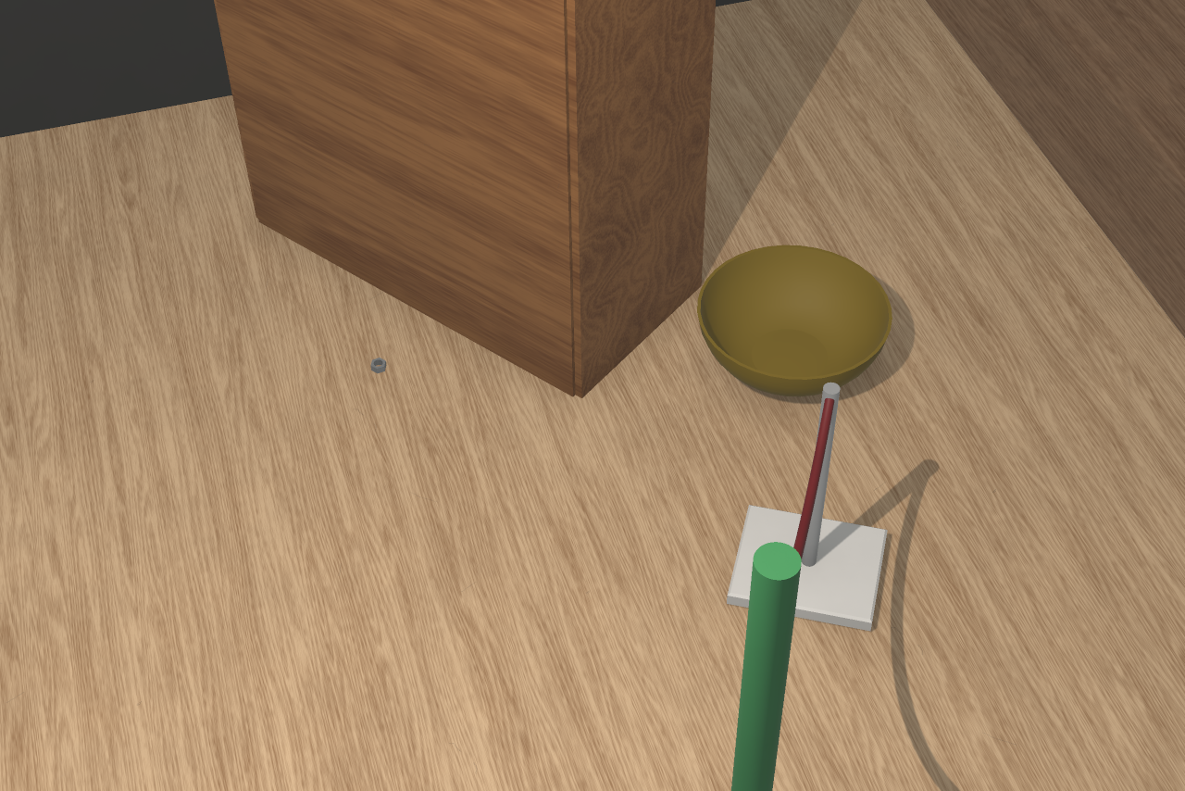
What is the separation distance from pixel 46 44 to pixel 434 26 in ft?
2.154

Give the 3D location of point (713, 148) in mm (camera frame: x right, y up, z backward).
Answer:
(128, 262, -1844)

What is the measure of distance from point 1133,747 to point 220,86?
1.216 metres

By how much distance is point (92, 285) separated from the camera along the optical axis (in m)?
1.705

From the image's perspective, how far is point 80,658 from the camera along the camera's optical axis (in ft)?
4.597

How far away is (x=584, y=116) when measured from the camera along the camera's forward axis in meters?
1.371

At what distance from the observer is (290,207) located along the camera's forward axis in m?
1.713

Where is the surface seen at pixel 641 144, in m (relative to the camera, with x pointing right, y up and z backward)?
(0.041, 0.212, -1.467)

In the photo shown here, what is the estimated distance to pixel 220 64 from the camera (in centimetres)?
194.5

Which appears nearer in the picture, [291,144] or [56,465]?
[56,465]

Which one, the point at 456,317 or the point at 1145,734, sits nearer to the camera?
the point at 1145,734

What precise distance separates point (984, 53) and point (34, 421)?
241.3 cm

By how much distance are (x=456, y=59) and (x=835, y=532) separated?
502 millimetres

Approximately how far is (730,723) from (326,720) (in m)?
0.316

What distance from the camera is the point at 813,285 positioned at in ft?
5.423

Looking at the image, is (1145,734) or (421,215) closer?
(1145,734)

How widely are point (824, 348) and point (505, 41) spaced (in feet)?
1.507

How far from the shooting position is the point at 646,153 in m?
1.483

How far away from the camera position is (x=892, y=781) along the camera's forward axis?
1317mm

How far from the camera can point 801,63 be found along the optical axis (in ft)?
6.390

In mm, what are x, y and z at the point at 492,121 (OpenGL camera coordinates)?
(-83, 225, -1428)

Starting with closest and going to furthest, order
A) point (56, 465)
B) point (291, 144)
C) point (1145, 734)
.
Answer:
point (1145, 734) → point (56, 465) → point (291, 144)

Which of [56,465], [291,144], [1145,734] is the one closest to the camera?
[1145,734]
